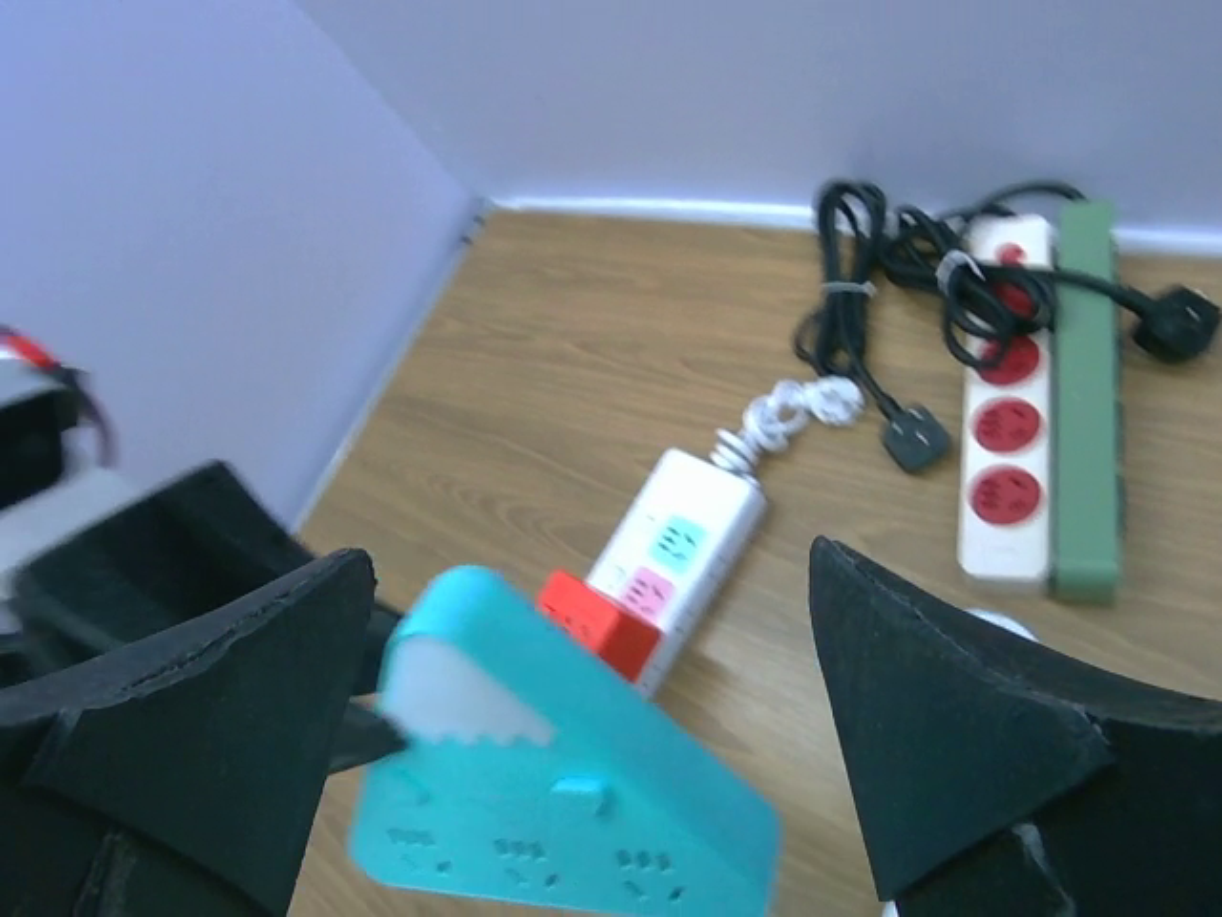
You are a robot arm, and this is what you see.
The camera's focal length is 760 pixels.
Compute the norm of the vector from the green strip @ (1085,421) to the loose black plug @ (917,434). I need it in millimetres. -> It's about 94 millimetres.
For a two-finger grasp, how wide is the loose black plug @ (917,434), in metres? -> Somewhere near 0.039 metres.
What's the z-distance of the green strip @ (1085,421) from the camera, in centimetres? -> That's 40.4 centimetres.
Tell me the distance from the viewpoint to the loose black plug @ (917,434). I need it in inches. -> I'd say 18.6 inches.
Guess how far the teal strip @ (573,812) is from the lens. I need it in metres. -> Approximately 0.211 metres.
